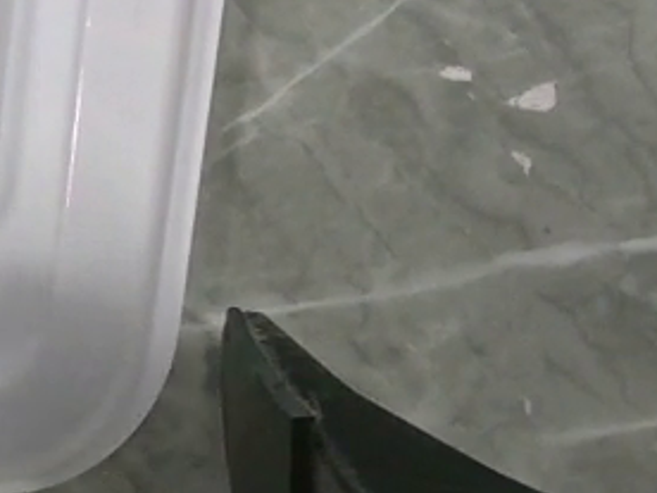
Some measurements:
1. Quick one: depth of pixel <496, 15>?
Roughly 6.7 inches.
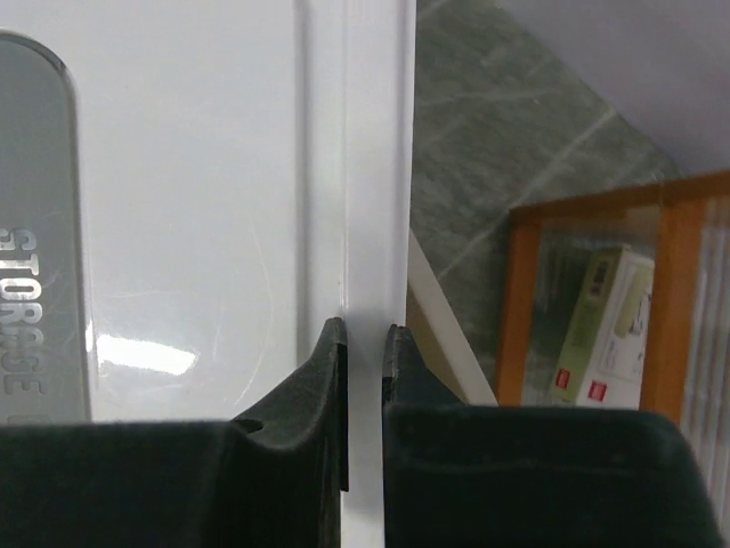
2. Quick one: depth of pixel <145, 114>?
Roughly 5.5 inches.
